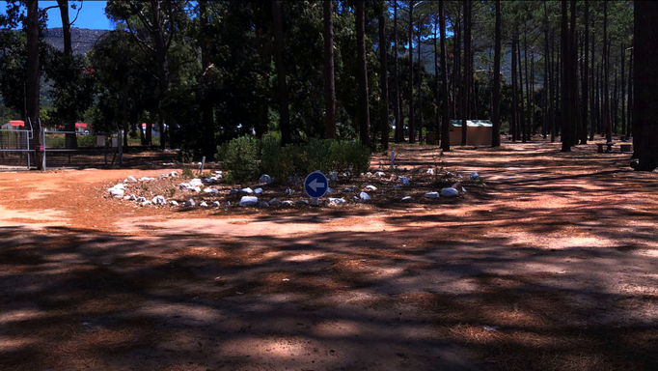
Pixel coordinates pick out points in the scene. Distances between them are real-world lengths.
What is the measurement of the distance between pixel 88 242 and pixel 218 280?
102 inches

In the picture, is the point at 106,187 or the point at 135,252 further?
the point at 106,187

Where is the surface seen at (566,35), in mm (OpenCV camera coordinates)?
(14772, -9319, 32312)

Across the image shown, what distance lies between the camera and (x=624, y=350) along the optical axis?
3.30 meters

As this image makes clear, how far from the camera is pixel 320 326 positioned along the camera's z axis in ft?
12.3

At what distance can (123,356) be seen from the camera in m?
3.27

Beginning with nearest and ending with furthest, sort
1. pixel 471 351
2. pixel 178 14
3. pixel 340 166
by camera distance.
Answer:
pixel 471 351 → pixel 340 166 → pixel 178 14

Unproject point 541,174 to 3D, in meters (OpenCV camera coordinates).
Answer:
(7.85, -0.41, 19.19)

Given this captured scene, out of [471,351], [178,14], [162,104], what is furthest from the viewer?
[178,14]

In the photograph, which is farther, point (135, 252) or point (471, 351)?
point (135, 252)

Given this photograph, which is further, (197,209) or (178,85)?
(178,85)

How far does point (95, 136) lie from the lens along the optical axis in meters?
27.8

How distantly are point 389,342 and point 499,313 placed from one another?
102 centimetres

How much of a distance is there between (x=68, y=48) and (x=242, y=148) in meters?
26.5

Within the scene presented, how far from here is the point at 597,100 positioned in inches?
2741

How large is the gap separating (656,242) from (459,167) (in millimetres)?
15647

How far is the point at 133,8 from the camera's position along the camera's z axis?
111 feet

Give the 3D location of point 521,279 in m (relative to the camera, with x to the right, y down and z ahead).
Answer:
(1.79, 0.88, 4.84)

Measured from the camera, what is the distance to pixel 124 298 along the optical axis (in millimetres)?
4500

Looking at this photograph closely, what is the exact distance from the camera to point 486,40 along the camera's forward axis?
66.6 meters

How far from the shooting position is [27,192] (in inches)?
619

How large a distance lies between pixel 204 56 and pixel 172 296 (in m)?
28.3

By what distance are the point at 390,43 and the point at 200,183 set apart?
47.5 metres
